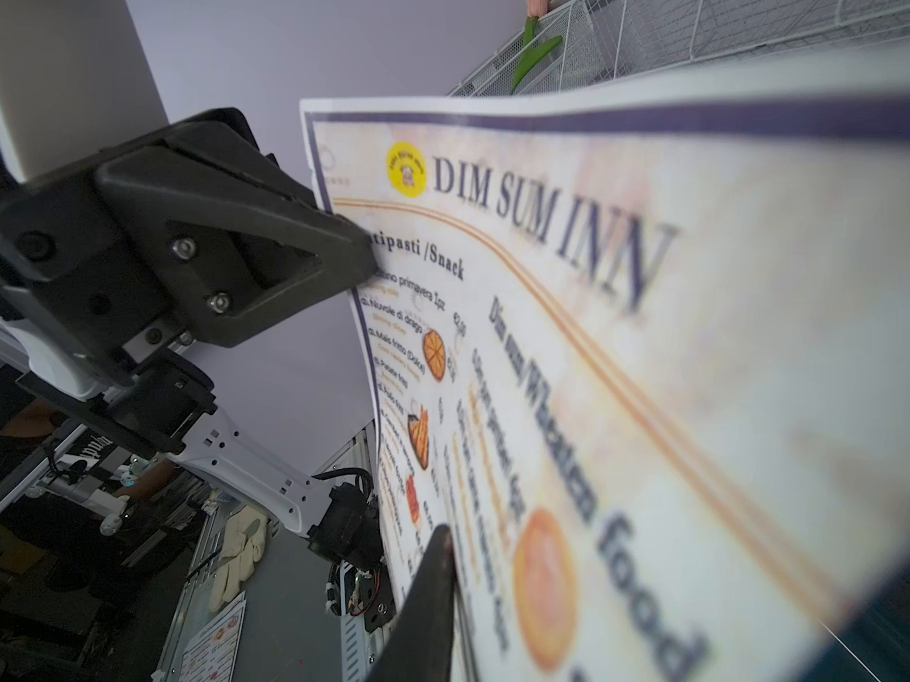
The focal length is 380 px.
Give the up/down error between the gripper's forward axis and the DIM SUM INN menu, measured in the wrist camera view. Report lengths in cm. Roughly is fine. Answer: up: 7 cm
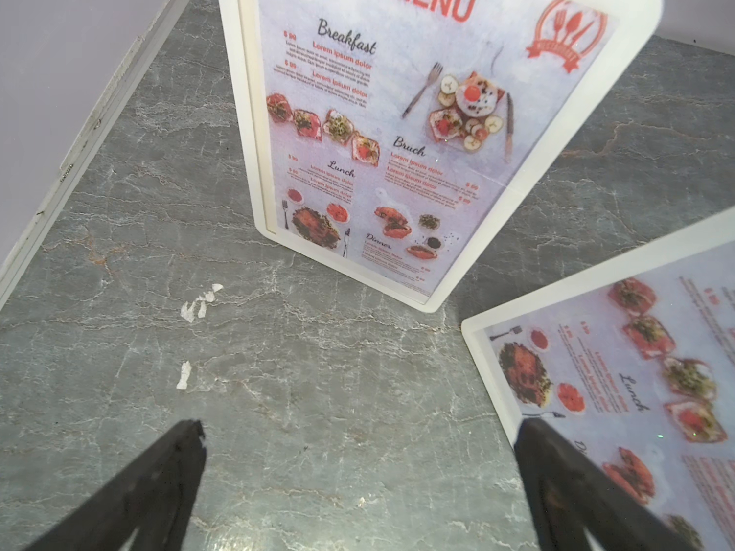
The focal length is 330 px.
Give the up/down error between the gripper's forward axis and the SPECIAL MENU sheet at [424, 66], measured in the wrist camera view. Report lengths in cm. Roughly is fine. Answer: up: 9 cm
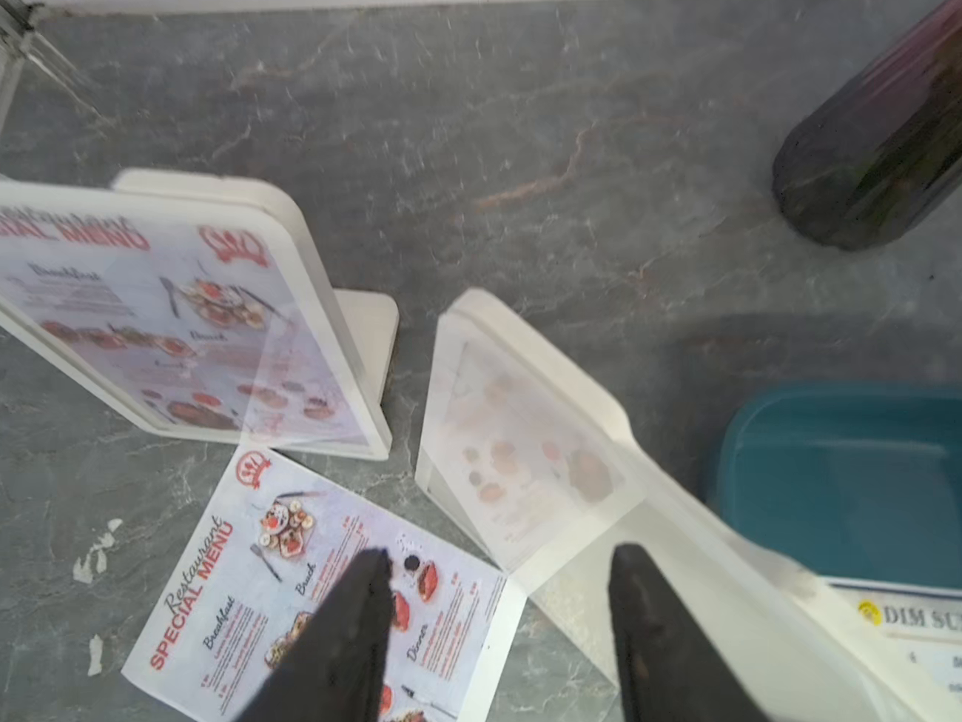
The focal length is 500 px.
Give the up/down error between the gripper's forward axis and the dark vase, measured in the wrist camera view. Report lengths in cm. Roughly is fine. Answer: up: 5 cm
